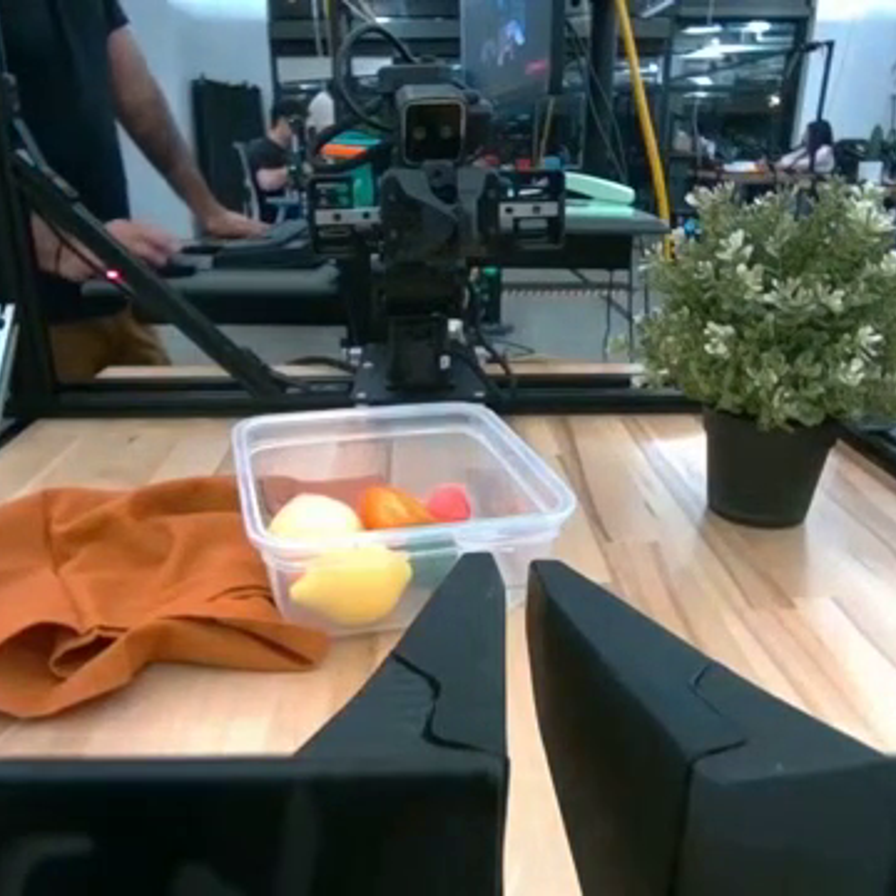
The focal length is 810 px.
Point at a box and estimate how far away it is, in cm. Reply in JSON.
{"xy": [411, 446], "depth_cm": 53.9}
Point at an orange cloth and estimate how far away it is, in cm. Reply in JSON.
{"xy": [90, 583], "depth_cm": 43.8}
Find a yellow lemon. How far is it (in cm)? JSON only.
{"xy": [352, 586], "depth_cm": 39.2}
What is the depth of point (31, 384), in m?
0.73
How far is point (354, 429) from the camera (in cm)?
52.4
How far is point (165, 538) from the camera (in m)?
0.48
